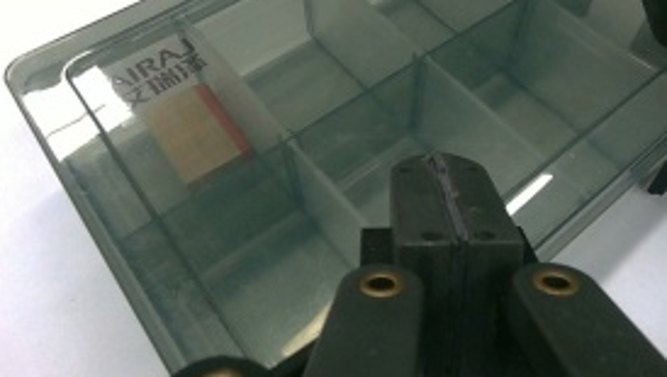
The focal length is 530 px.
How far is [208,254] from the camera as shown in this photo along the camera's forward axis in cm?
16.9

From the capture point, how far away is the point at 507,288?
2.85 inches

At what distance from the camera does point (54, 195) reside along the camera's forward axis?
0.629 ft

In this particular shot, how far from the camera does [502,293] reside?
0.074m

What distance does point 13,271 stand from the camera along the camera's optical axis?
0.179m

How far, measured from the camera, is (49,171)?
19.7cm

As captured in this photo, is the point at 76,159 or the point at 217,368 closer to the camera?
the point at 217,368

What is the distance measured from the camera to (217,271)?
0.555 ft

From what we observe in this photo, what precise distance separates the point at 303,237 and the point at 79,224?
7.5cm

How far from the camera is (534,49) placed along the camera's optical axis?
0.180 meters

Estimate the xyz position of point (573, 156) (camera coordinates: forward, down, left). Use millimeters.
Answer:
(133, -8, -63)

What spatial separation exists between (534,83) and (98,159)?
14.6cm

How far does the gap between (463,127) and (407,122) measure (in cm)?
2.4

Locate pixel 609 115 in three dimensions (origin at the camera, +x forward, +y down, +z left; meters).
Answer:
(0.140, -0.020, -0.077)

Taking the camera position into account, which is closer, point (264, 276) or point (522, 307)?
point (522, 307)

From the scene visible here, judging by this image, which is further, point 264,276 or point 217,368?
point 264,276

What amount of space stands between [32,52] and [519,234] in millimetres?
159

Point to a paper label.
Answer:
[178,115]
